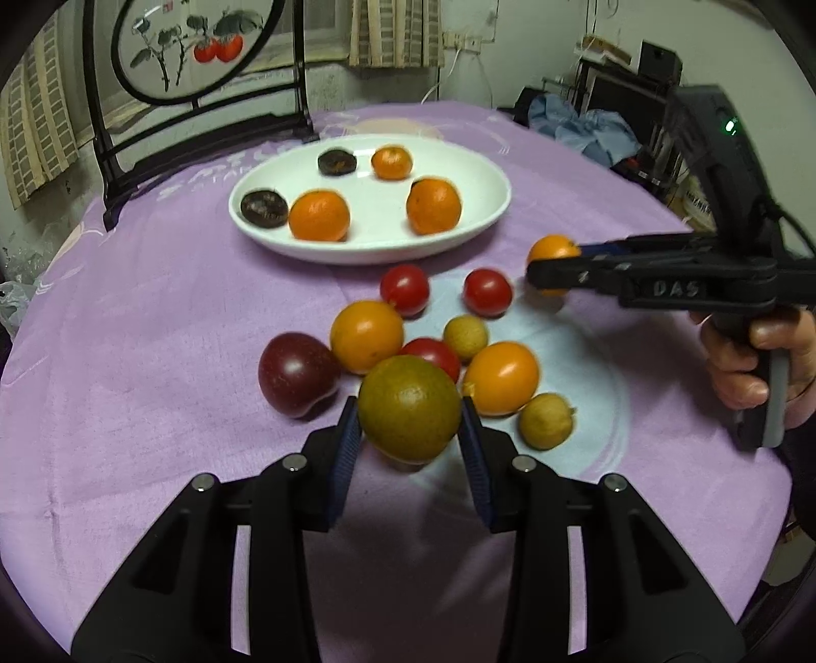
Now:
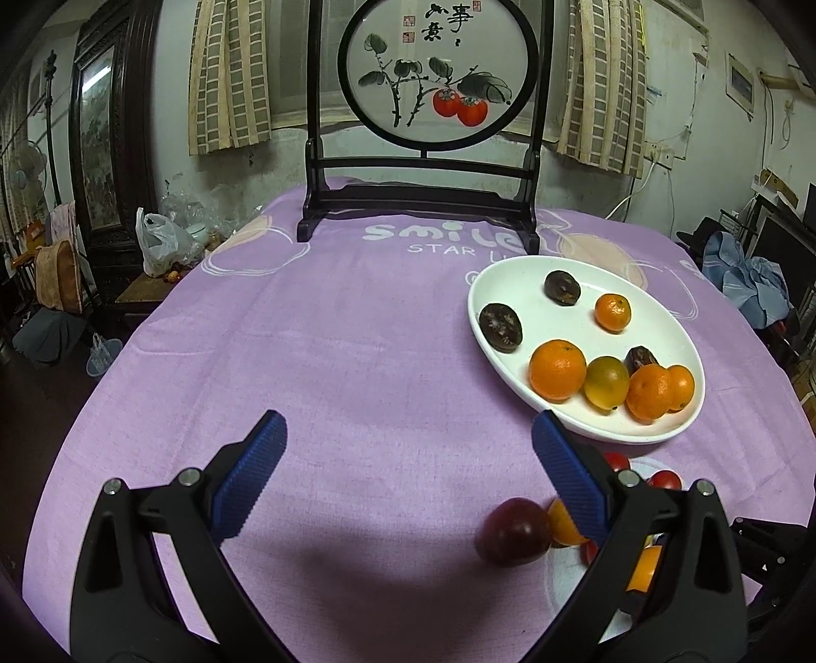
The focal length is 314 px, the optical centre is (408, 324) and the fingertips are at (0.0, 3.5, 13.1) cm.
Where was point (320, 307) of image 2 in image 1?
[120, 268]
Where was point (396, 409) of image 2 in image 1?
[182, 314]
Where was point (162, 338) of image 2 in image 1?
[18, 364]
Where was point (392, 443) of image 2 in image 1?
[180, 342]
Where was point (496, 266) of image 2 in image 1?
[263, 167]
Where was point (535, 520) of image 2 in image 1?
[307, 352]
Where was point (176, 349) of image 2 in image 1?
[28, 366]
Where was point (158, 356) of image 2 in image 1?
[19, 380]
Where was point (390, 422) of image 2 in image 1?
[177, 326]
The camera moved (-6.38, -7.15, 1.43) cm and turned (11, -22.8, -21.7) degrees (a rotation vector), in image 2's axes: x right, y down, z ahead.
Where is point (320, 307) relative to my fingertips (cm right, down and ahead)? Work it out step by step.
Match in image 1: (120, 268)
Lens distortion: too large to triangulate
Depth by eye ≈ 29.8 cm
Right of the camera ≈ -8.6 cm
Down from the camera ≈ -1.7 cm
From the fingertips = (right, down, depth) - fingertips = (-8.6, -1.7, 29.8) - (0.0, 3.5, 13.1) = (-8.6, -5.2, 16.7) cm
Between the fingers? no
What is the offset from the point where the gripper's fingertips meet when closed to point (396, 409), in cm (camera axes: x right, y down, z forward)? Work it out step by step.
Match in image 1: (182, 314)
Lens distortion: too large to triangulate
Depth by eye ≈ 21.5 cm
Right of the camera ≈ -0.8 cm
Down from the camera ≈ 6.0 cm
From the fingertips = (right, down, depth) - fingertips = (-0.8, 6.0, 21.5) - (0.0, 3.5, 13.1) = (-0.8, 2.5, 8.4) cm
Between the fingers? no
